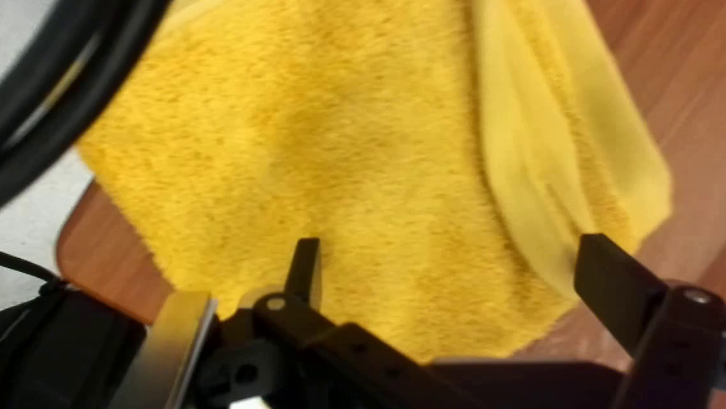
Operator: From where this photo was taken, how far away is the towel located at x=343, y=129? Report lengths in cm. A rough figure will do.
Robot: roughly 17 cm
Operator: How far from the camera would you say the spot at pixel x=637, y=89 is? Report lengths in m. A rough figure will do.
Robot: roughly 0.18 m
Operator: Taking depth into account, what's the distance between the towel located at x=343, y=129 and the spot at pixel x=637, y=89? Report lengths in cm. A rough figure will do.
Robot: roughly 12 cm
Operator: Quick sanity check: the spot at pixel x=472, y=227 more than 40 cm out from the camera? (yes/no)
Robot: no
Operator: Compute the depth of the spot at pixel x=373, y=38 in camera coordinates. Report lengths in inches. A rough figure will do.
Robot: roughly 6 in
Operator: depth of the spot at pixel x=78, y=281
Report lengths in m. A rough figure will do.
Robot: roughly 0.17 m
